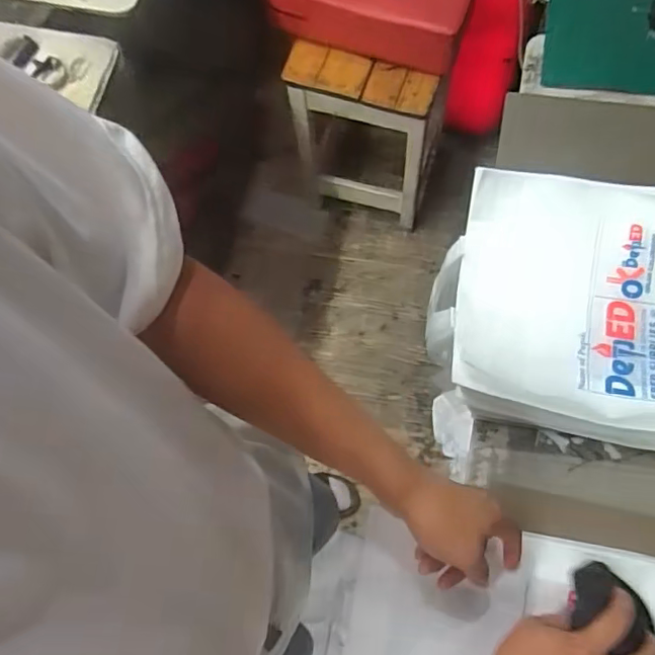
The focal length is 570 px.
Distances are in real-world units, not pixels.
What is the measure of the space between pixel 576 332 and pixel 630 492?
0.634ft

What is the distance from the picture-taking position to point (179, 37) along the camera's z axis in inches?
73.84

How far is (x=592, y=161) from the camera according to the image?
0.891 metres

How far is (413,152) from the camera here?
132.6 centimetres

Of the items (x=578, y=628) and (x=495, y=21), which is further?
(x=495, y=21)

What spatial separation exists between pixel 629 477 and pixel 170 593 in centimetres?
53.9

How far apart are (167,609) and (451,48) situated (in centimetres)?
114.5

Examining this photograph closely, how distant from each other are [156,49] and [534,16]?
127.1cm

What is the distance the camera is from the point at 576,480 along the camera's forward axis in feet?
2.056

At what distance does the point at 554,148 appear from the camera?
2.922 ft

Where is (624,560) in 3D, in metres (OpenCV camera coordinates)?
(0.270, 0.212, 0.474)

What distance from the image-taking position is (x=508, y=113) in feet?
2.810

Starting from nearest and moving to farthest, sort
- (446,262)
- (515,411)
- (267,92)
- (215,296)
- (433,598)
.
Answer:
(215,296) → (433,598) → (515,411) → (446,262) → (267,92)

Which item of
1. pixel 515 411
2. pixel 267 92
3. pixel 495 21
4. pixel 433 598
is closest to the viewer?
pixel 433 598

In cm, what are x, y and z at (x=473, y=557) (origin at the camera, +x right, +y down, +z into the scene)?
(11.2, 17.6, 40.6)

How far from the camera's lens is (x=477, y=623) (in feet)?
1.578

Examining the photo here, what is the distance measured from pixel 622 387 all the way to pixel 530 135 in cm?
45.1

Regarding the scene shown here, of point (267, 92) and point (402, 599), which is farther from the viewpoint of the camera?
point (267, 92)

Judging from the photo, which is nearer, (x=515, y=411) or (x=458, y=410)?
(x=515, y=411)

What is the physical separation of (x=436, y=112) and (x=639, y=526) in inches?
51.68

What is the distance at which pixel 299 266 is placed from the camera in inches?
63.36

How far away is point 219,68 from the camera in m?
1.905

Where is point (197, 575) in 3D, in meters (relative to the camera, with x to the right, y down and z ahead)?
(-0.073, 0.142, 0.313)
